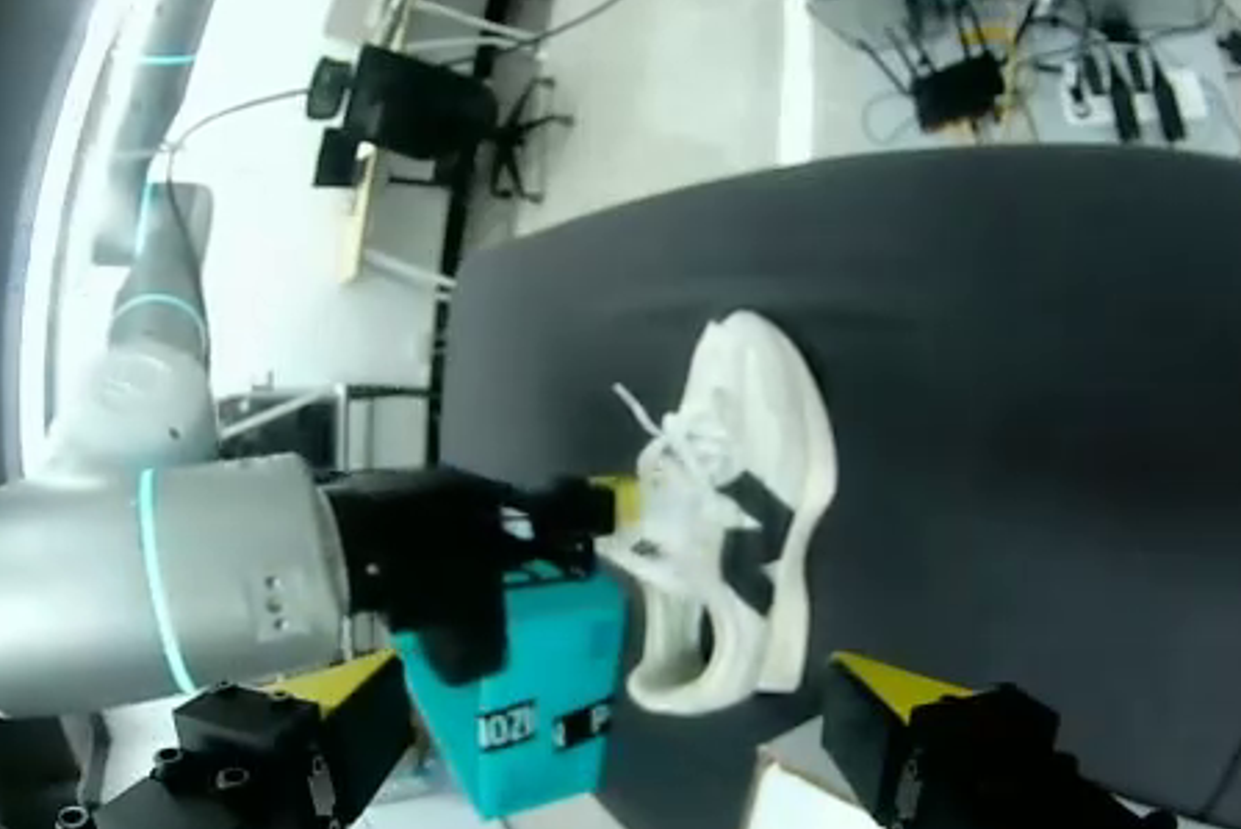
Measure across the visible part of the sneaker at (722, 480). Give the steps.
Actual size ≈ 27.7 cm
Opposite edges: (698, 710), (740, 315)
Size in pixels = √((740 - 698)² + (710 - 315)²) = 397 px
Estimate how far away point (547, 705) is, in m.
0.561
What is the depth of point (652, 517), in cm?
36.1
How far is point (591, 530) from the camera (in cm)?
31.4
